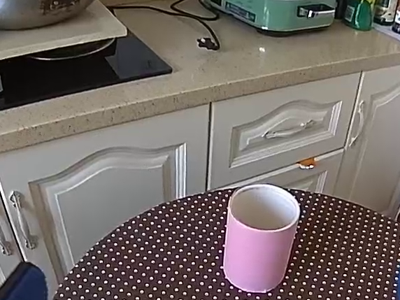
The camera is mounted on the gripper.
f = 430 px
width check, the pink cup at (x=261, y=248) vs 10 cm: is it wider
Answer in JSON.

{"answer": false}

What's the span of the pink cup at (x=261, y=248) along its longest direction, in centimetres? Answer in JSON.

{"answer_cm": 13.3}

